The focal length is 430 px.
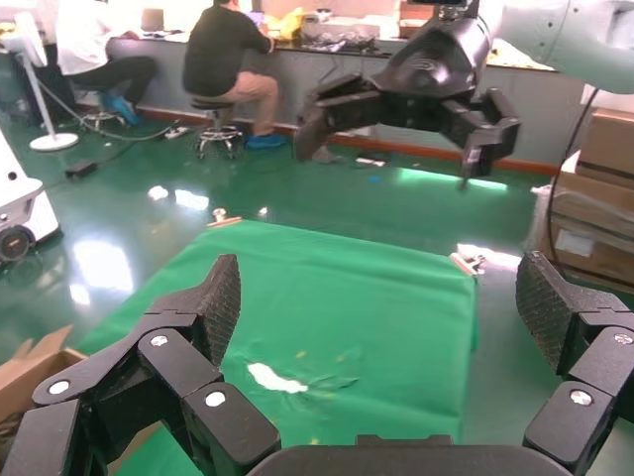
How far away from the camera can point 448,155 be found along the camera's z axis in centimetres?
337.1

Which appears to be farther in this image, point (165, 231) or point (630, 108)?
point (165, 231)

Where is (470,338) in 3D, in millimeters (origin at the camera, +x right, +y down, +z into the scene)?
(248, 163, 677)

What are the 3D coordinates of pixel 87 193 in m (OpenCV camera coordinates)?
(-1.546, -0.299, 3.050)

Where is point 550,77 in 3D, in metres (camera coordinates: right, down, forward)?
(1.492, -1.025, 2.637)

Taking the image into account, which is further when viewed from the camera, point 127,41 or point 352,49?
point 127,41

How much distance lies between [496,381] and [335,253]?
1089mm

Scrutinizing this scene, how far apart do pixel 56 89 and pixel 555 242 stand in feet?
14.382

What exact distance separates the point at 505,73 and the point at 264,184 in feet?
5.879

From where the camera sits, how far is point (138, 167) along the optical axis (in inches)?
134.62

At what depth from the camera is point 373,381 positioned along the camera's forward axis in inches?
24.17

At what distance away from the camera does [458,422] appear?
55.0cm

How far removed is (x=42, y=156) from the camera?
11.989 feet

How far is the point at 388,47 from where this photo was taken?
3.047m

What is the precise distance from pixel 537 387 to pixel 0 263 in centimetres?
259.9

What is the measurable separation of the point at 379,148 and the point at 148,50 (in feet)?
7.462

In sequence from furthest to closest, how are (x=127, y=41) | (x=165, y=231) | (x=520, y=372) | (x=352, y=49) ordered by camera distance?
1. (x=127, y=41)
2. (x=352, y=49)
3. (x=165, y=231)
4. (x=520, y=372)

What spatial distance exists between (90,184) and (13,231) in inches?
34.89

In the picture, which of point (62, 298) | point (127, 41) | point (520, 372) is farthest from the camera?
point (127, 41)

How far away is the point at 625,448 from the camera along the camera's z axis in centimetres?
129.4

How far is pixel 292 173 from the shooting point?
3251 millimetres

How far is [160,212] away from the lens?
9.241ft

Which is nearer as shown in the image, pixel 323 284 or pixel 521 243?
pixel 323 284
